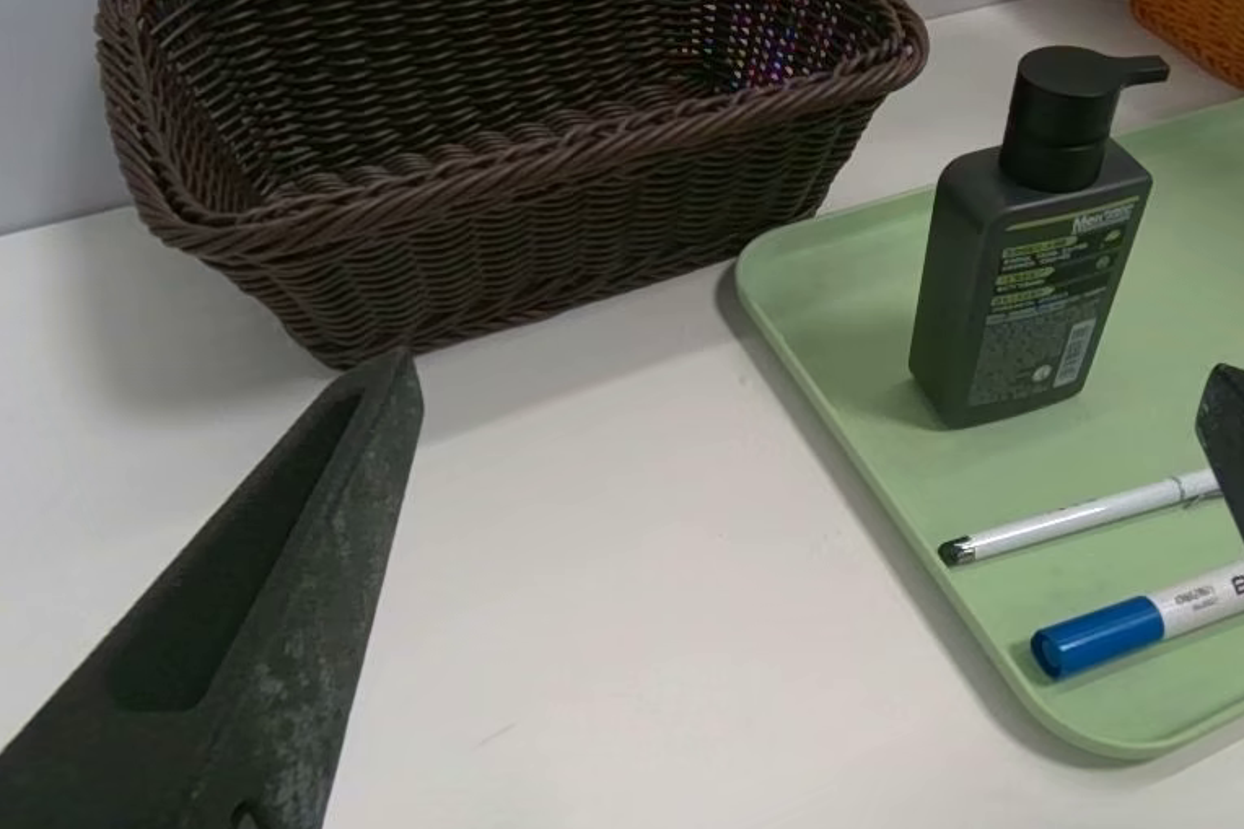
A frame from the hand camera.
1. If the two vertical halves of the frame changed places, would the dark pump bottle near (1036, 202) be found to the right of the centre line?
no
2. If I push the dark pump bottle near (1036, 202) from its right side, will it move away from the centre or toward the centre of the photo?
toward the centre
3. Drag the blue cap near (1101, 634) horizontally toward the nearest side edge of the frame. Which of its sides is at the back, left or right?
left
